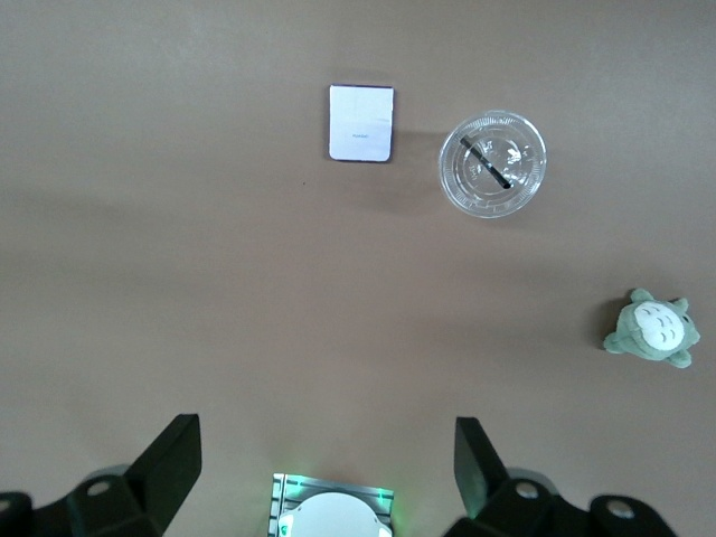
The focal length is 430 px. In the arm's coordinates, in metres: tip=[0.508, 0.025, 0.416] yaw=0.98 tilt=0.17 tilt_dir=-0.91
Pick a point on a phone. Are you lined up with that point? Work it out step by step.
Phone: at (361, 122)
Going straight down, the gripper lands at: (365, 227)
Error right in the image ≈ -0.003 m
Error up in the image ≈ 0.130 m
Image right, in the arm's axes = (cos(yaw), sin(yaw)) = (cos(0.98), sin(0.98)) = (0.557, 0.830)
Image up, in the arm's axes = (-sin(yaw), cos(yaw)) = (-0.830, 0.557)
Move = error right × image right + error up × image up = -0.003 × (0.557, 0.830) + 0.130 × (-0.830, 0.557) = (-0.110, 0.070) m
Goal = tip + move = (0.508, 0.025) + (-0.110, 0.070) = (0.398, 0.095) m
Length of the move = √((-0.110)² + 0.070²) = 0.130 m
Lined up (within 0.02 m)? 0.130 ≥ 0.02, so no
